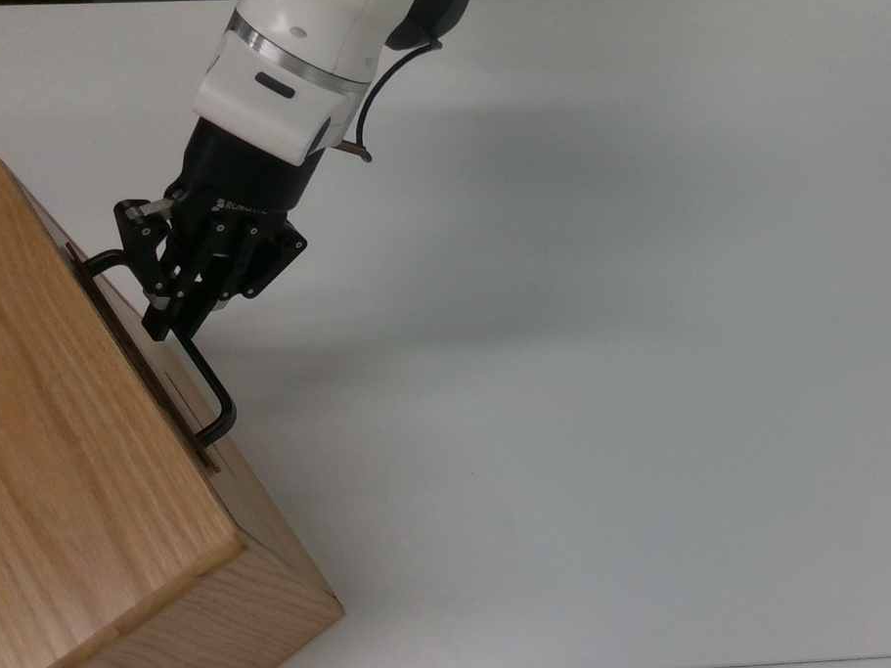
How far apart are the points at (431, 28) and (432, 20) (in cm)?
0.7
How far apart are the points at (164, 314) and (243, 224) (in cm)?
8.3
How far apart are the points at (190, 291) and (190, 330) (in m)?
0.027
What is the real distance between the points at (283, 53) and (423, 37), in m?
0.149
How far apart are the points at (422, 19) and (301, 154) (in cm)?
17.8
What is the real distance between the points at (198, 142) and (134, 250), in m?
0.078
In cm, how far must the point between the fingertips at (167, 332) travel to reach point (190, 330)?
1.6
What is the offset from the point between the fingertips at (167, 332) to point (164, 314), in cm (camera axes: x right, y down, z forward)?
0.8, -1.2, -2.2
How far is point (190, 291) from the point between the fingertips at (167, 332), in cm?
3.2
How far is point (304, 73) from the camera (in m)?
0.498
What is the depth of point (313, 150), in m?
0.555
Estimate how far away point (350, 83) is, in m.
0.517
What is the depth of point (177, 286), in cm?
57.2
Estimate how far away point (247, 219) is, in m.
0.577
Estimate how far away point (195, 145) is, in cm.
53.4
